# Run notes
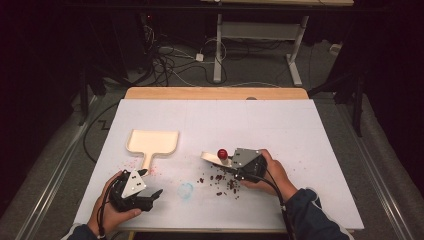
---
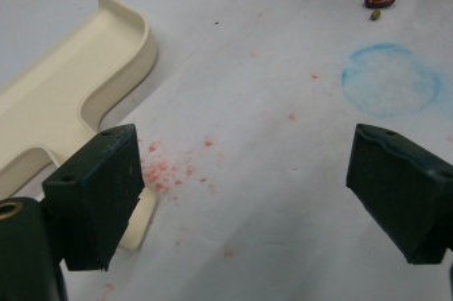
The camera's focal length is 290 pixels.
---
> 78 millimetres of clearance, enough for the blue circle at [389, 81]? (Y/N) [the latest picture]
Y
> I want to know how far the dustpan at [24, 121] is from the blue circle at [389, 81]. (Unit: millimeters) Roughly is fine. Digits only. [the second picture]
228
